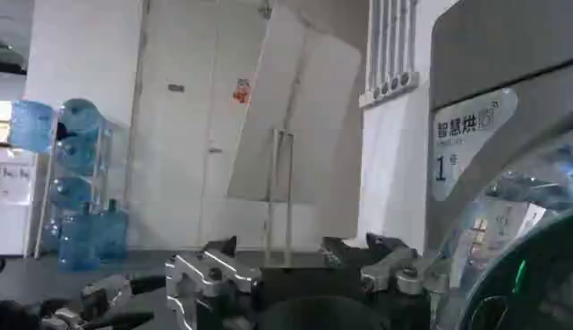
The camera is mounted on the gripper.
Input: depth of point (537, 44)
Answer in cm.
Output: 31.0 centimetres
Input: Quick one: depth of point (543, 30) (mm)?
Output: 306 millimetres
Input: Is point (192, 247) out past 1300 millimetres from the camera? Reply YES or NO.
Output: YES
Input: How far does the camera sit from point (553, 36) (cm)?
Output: 29.6 centimetres
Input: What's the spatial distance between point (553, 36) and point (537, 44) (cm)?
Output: 1.4 centimetres
